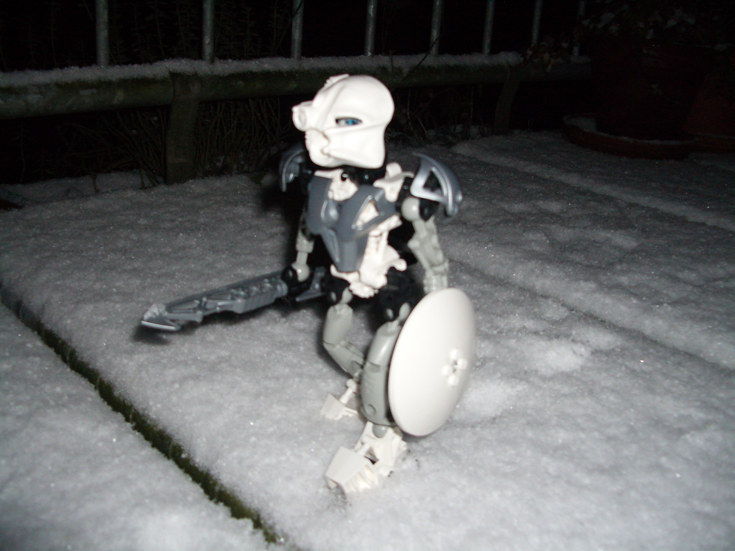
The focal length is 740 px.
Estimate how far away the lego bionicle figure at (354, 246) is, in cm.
34.5
